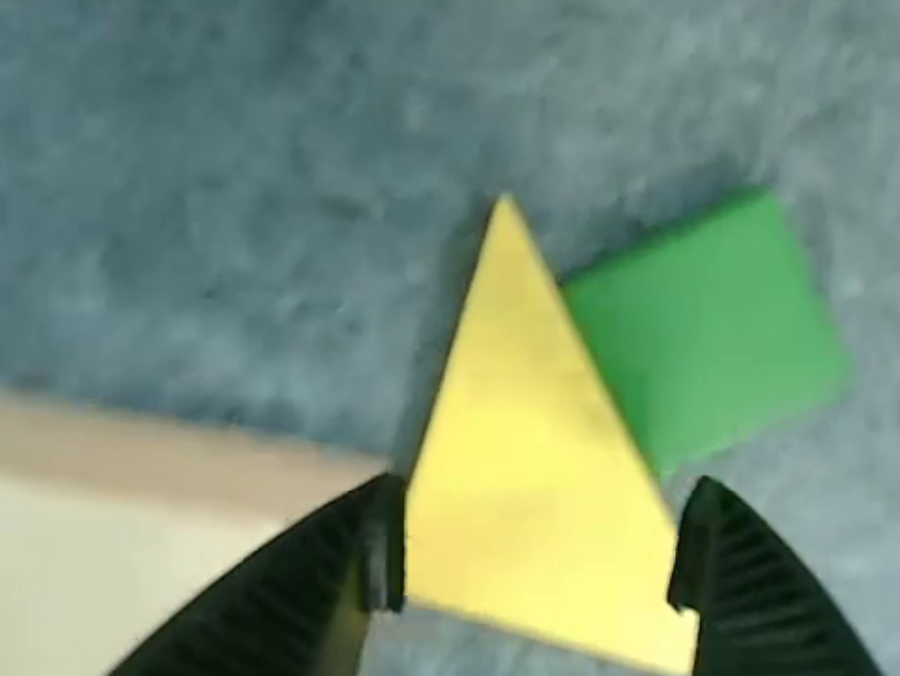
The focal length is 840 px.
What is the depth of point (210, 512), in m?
0.141
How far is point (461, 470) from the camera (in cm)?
14.0
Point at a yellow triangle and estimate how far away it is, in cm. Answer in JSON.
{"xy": [539, 519], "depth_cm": 14.1}
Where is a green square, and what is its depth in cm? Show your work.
Pixel: (706, 326)
Endpoints: (604, 381), (812, 286)
Span in the image = √((812 − 604)² + (381 − 286)²) = 229 px
Real span ≈ 3.5 cm
Depth = focal length × real span ÷ span in the image = 840 × 3.5 ÷ 229 = 12.8 cm
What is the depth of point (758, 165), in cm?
13.5
